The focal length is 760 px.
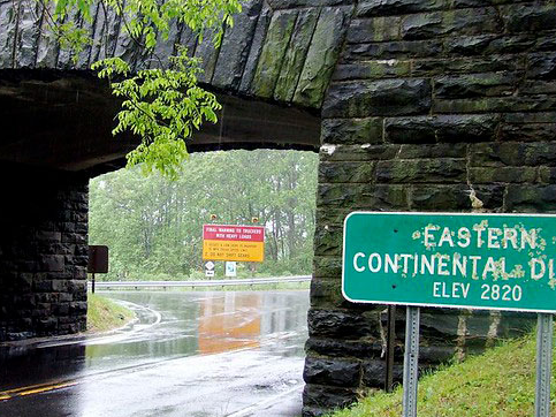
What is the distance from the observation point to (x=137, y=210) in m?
59.3

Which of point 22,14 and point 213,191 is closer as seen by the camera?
point 22,14

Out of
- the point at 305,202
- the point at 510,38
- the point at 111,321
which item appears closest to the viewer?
the point at 510,38

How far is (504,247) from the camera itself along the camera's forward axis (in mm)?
4159

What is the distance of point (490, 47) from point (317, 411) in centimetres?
401

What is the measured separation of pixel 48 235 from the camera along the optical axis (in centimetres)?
1668

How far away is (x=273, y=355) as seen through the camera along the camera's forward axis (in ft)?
50.4

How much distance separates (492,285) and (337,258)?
3.77m

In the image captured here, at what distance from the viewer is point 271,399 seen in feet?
33.3

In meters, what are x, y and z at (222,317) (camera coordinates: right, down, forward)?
(-1.84, 3.61, 24.92)

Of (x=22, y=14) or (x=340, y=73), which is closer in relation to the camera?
(x=340, y=73)

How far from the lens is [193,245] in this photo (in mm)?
59199

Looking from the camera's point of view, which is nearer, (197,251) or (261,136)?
(261,136)

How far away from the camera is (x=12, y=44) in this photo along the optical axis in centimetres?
1008

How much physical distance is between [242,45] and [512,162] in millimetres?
3269

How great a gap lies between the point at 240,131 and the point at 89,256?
28.0ft

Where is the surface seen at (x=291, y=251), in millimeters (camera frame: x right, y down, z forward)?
(1068, 3478, 61032)

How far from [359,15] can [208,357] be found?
8.31m

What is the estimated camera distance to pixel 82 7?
606 centimetres

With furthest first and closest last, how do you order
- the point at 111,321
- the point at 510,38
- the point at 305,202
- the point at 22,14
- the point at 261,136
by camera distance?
the point at 305,202
the point at 111,321
the point at 261,136
the point at 22,14
the point at 510,38

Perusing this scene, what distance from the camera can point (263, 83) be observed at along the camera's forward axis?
8.65 meters

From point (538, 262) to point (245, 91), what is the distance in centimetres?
519

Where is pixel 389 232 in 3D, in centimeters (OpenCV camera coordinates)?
(63, 14, 439)
